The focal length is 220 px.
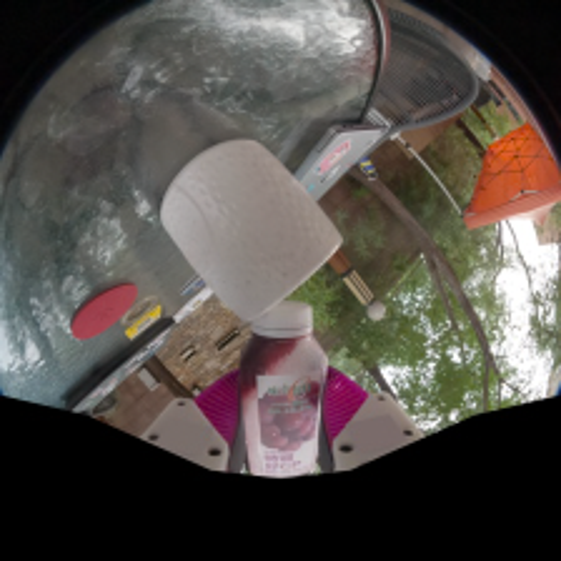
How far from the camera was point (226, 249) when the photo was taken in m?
0.126

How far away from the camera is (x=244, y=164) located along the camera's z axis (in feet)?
0.415

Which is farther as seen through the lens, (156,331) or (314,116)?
(156,331)

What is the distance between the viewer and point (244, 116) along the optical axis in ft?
0.407

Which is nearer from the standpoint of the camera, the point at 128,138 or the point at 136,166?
the point at 128,138

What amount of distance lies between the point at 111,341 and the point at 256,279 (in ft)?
1.088

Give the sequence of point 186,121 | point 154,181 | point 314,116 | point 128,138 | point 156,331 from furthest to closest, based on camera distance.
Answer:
1. point 156,331
2. point 314,116
3. point 154,181
4. point 186,121
5. point 128,138

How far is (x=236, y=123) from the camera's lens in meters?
0.127

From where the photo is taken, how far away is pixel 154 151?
3.81 inches

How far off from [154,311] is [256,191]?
342 millimetres

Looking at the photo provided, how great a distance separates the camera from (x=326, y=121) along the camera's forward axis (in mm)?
205

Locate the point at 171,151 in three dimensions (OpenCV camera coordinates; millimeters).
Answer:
(-70, -81, 108)

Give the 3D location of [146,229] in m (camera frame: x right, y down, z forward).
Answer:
(-0.116, -0.043, 0.158)

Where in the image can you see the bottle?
(284,389)

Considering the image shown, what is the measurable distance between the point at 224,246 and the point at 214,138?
3.21 inches

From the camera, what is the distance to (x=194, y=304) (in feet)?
1.931

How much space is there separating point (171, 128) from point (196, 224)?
65mm

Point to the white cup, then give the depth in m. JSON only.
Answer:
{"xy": [246, 226], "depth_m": 0.124}

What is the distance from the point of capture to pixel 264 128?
0.506 feet
